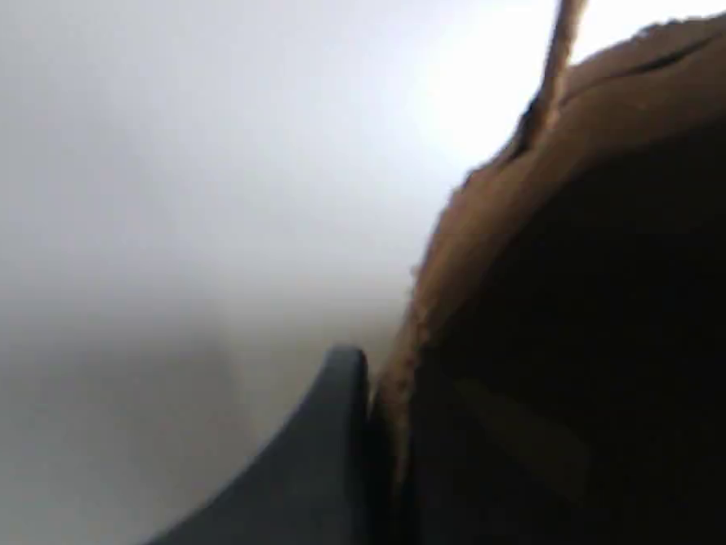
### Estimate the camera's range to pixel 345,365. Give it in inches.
4

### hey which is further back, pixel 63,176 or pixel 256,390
pixel 256,390

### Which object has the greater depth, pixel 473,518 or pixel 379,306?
pixel 379,306

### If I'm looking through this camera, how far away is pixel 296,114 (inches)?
12

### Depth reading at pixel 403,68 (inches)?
13

